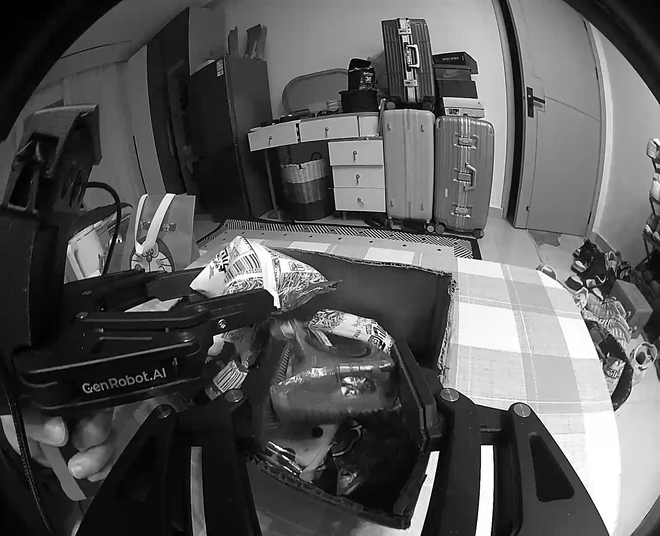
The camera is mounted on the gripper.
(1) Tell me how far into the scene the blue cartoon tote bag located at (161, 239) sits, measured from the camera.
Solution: 0.48 m.
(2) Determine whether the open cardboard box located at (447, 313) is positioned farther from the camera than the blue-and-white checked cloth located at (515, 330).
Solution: Nope.
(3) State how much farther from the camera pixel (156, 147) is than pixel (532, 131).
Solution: 0.65 m.
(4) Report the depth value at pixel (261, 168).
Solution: 2.19 m.
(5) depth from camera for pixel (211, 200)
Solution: 2.31 m.
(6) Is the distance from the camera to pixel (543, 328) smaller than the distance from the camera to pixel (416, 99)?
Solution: Yep.
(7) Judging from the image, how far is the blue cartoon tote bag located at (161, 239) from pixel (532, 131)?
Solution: 2.72 m.
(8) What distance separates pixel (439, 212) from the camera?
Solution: 1.85 m.
